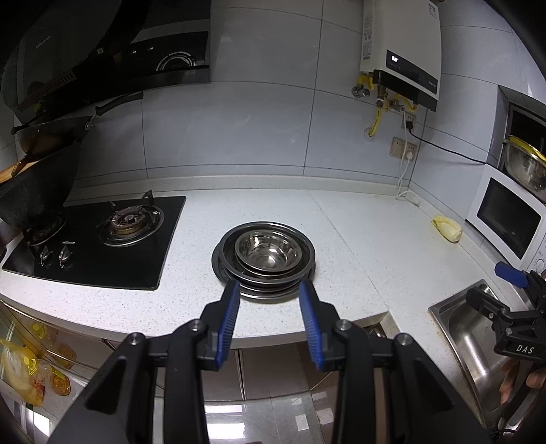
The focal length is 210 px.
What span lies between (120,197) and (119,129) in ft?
0.81

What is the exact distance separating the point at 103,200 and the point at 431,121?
140.8 centimetres

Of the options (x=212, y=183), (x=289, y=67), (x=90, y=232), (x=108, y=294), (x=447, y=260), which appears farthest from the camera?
(x=212, y=183)

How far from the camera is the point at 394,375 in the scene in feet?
0.17

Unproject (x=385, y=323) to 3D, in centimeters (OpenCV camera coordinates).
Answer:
(22.4, 18.2, 33.2)

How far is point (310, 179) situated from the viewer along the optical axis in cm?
75.7

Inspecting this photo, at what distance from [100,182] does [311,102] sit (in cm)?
83.5

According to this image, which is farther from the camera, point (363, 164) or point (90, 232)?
point (363, 164)

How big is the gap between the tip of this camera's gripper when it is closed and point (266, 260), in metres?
0.29

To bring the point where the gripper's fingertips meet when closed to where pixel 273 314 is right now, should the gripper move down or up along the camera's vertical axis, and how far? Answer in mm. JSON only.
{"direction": "down", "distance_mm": 103}

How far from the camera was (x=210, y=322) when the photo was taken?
0.08 m

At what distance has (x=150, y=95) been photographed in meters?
0.49

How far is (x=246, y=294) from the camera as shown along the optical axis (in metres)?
0.32

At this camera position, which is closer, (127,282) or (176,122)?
(127,282)

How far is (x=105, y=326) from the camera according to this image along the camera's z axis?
24.0cm

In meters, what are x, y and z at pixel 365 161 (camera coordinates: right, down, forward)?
(0.389, -0.279, 0.760)

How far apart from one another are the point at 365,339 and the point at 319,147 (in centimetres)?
73.5

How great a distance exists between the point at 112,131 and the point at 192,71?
0.36m

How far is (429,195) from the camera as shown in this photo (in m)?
0.73

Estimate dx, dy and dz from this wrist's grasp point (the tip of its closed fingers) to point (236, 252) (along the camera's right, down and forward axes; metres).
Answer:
(-0.060, 0.006, 0.236)

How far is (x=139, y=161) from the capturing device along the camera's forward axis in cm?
60.5

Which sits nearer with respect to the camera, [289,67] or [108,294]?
[108,294]

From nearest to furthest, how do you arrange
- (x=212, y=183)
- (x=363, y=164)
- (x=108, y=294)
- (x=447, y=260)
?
(x=108, y=294), (x=447, y=260), (x=212, y=183), (x=363, y=164)

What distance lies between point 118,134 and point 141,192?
0.24m

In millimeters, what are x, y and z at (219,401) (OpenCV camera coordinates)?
(-231, 794, 701)

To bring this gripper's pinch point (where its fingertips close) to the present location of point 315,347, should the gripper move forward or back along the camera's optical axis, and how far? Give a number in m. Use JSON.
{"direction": "back", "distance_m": 0.058}

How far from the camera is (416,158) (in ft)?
2.58
